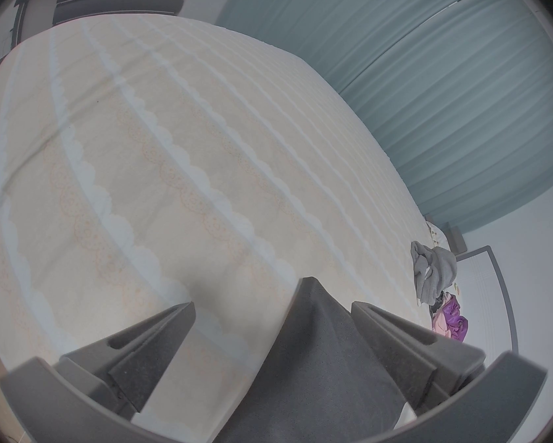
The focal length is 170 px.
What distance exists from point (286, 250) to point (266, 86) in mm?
340

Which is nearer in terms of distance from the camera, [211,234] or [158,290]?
[158,290]

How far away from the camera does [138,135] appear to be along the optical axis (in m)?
0.117

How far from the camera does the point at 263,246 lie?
0.152 meters

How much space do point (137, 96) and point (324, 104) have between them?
56.3cm

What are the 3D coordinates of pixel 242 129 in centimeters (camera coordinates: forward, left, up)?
(20.0, 4.3, 11.7)

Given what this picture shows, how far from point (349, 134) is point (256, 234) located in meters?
0.538

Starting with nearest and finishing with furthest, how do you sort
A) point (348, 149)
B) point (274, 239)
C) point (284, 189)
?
point (274, 239) < point (284, 189) < point (348, 149)

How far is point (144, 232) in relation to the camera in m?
0.099

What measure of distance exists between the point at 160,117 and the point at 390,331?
0.791ft

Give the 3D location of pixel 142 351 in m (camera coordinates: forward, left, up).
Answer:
(0.043, 0.050, -0.048)

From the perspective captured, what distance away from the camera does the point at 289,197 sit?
198mm

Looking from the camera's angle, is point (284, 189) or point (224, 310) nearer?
point (224, 310)

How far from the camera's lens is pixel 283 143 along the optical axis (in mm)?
238

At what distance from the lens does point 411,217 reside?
651 millimetres

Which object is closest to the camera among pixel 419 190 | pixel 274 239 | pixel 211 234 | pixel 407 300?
pixel 211 234

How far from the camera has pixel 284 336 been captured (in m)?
0.125

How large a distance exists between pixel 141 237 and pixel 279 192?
0.464 ft

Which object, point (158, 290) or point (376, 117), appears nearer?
point (158, 290)

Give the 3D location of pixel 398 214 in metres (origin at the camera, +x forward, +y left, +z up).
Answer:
(0.500, -0.409, 0.025)

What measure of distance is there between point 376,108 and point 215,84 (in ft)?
4.643

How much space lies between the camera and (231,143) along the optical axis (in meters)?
0.179

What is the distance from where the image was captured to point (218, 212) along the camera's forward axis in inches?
5.50
